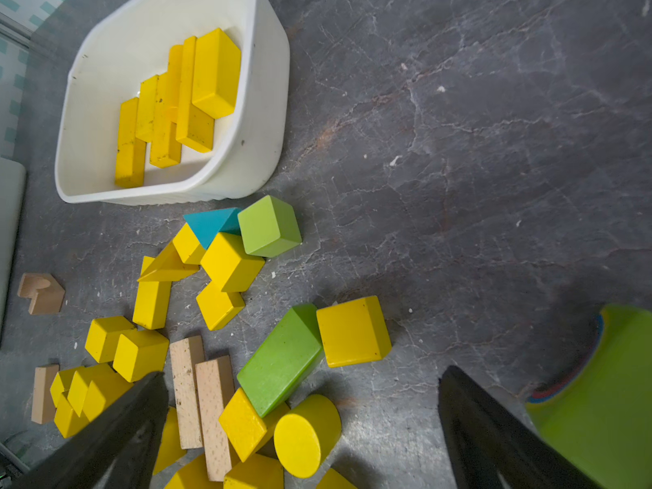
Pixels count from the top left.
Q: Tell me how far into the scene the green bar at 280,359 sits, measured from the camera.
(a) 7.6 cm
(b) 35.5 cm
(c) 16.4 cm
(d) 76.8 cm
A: c
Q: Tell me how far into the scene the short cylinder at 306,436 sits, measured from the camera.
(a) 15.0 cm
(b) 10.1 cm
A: a
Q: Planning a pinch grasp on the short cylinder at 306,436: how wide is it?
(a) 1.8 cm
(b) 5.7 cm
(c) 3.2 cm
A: c
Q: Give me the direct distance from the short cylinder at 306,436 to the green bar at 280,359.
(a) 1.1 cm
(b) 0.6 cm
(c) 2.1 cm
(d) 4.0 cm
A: d
